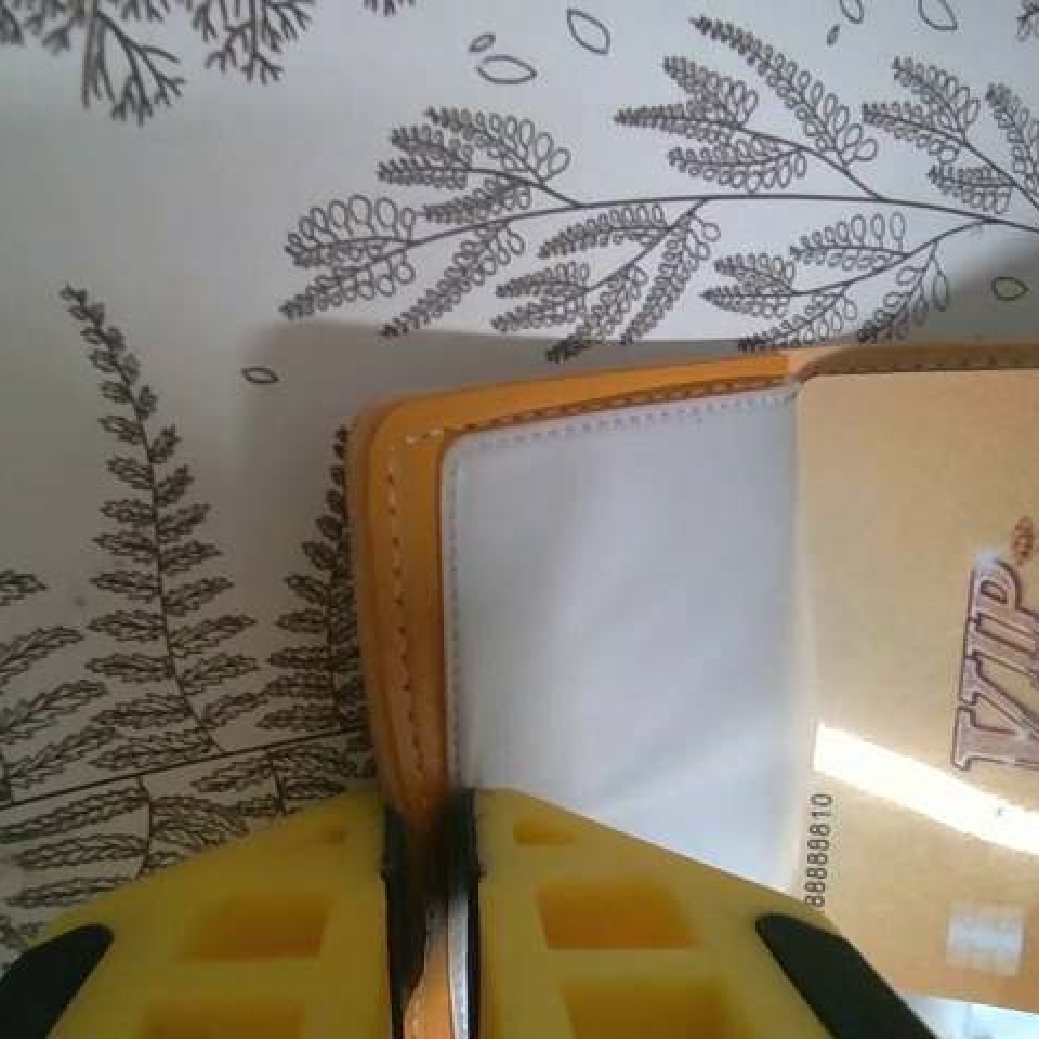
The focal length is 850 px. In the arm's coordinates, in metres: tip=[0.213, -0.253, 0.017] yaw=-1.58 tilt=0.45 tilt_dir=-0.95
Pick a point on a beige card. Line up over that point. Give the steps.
Beige card: pixel (949, 561)
Spot straight below the gripper: (432, 829)
Gap right in the image: about 0.065 m
Gap up in the image: about 0.027 m
Image right, in the arm's axes = (cos(yaw), sin(yaw)) = (cos(-1.58), sin(-1.58)) = (-0.009, -1.000)
Image up, in the arm's axes = (-sin(yaw), cos(yaw)) = (1.000, -0.009)
Move = gap right * image right + gap up * image up = 0.065 * (-0.009, -1.000) + 0.027 * (1.000, -0.009) = (0.026, -0.065) m
New position = tip + move = (0.213, -0.253) + (0.026, -0.065) = (0.239, -0.318) m
Distance to move = sqrt(0.026^2 + (-0.065)^2) = 0.070 m
Lined up before moving (within 0.02 m)? 0.070 >= 0.02, so no
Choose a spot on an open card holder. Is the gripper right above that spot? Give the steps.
Open card holder: pixel (392, 540)
Spot straight below the gripper: (432, 829)
Gap right in the image: about -0.005 m
Gap up in the image: about 0.035 m
Image right, in the arm's axes = (cos(yaw), sin(yaw)) = (cos(-1.58), sin(-1.58)) = (-0.009, -1.000)
Image up, in the arm's axes = (-sin(yaw), cos(yaw)) = (1.000, -0.009)
Move = gap right * image right + gap up * image up = -0.005 * (-0.009, -1.000) + 0.035 * (1.000, -0.009) = (0.035, 0.005) m
New position = tip + move = (0.213, -0.253) + (0.035, 0.005) = (0.248, -0.248) m
Distance to move = sqrt(0.035^2 + 0.005^2) = 0.035 m
Lined up (within 0.02 m)? 0.035 >= 0.02, so no
